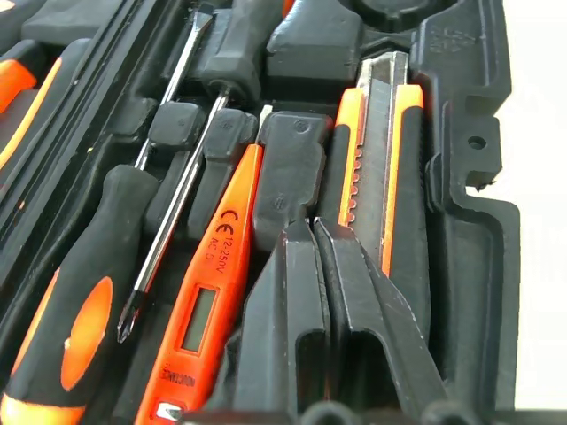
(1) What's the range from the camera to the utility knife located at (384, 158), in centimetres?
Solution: 11.7
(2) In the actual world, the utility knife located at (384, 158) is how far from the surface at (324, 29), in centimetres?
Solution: 6.1
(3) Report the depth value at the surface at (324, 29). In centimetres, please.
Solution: 13.8
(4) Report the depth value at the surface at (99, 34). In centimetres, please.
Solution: 15.1
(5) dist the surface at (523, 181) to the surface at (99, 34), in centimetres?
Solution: 18.4
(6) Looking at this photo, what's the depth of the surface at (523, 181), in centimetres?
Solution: 13.1
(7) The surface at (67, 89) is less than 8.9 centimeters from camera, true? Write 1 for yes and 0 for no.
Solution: 0
